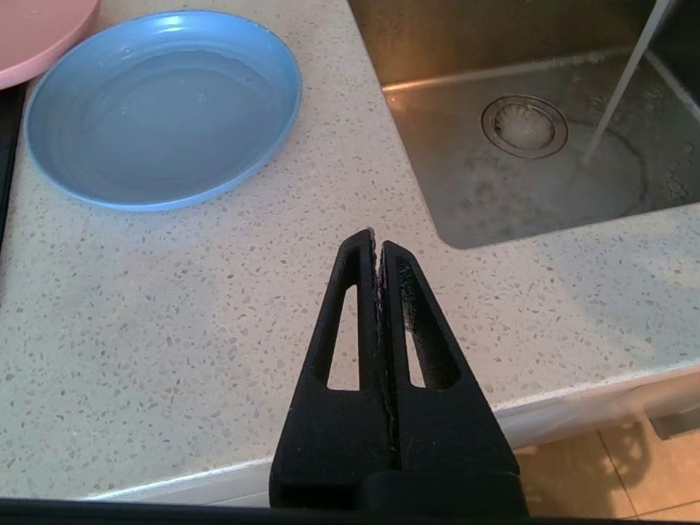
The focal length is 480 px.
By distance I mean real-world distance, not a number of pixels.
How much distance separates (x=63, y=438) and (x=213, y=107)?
0.259 metres

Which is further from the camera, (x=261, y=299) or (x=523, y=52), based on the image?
(x=523, y=52)

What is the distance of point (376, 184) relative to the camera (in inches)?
13.55

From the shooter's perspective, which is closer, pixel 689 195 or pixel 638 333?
pixel 638 333

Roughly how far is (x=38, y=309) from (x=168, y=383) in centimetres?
10.8

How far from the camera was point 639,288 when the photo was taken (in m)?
0.304

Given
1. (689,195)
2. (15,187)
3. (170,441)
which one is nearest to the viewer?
(170,441)

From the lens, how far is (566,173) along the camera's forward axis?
2.098 feet

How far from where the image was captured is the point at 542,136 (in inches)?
26.34

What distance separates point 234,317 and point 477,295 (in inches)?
6.00

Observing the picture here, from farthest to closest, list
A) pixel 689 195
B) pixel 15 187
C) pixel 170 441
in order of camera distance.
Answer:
pixel 689 195, pixel 15 187, pixel 170 441

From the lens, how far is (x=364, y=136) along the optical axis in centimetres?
36.7

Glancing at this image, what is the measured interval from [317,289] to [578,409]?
0.598 feet

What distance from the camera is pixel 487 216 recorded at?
60.6cm

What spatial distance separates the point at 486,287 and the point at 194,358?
0.186m

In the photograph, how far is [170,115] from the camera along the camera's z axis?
37.4cm

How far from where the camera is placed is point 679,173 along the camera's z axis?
64.2 cm

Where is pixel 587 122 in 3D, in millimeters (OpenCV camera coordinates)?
(331, -196, 682)

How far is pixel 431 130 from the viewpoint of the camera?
0.674 meters

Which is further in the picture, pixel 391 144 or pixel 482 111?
pixel 482 111

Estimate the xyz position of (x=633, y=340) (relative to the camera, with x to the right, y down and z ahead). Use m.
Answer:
(0.167, 0.046, 0.288)

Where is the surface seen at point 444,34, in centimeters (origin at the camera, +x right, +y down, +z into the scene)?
(12.9, -31.4, 66.4)

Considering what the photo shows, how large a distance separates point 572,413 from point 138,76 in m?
0.418
